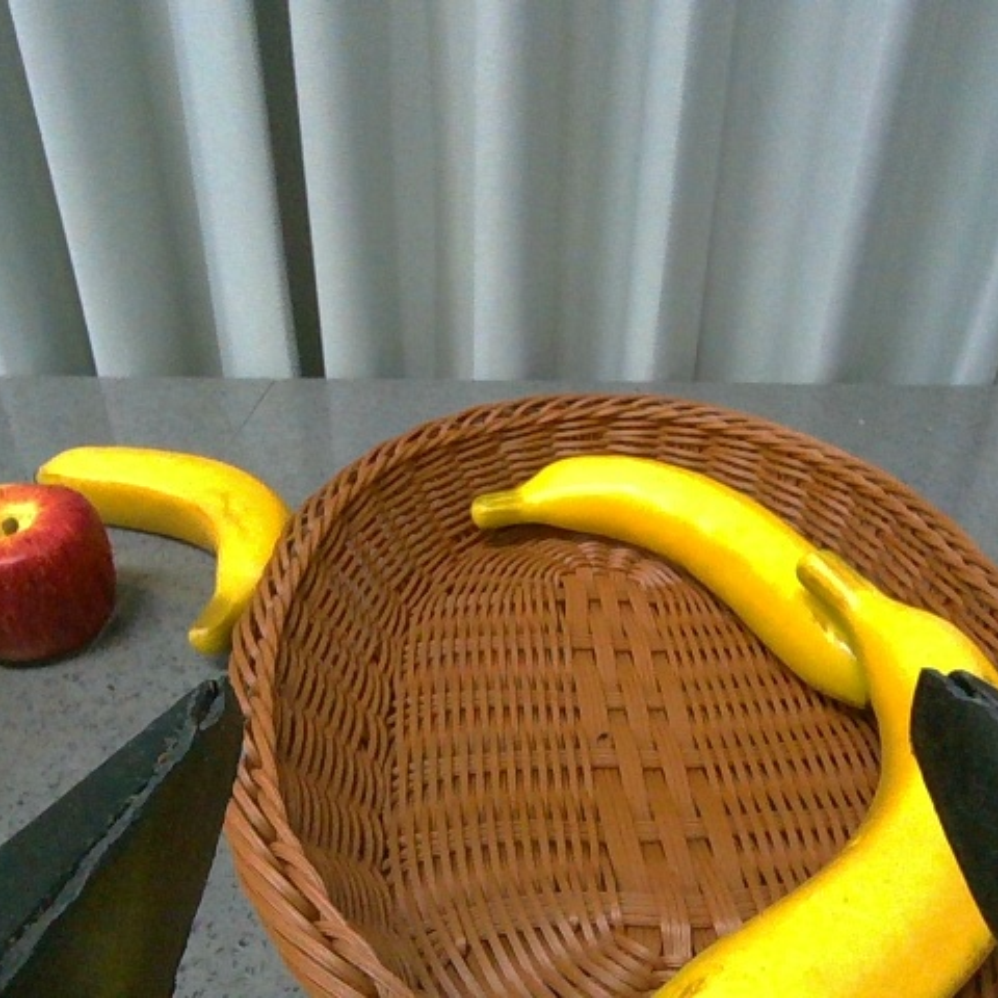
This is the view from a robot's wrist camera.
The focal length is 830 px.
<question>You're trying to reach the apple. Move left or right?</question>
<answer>left</answer>
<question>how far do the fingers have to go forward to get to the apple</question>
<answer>189 millimetres</answer>
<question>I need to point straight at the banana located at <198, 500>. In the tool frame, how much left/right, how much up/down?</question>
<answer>left by 144 millimetres / down by 123 millimetres</answer>
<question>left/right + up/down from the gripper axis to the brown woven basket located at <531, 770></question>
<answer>right by 8 millimetres / down by 147 millimetres</answer>
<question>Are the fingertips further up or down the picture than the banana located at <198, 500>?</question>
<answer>down</answer>
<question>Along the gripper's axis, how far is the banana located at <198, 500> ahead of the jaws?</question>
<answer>265 millimetres</answer>
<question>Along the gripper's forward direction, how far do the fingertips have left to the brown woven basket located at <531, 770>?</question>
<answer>122 millimetres</answer>
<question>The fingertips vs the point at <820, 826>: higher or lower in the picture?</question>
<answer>higher</answer>
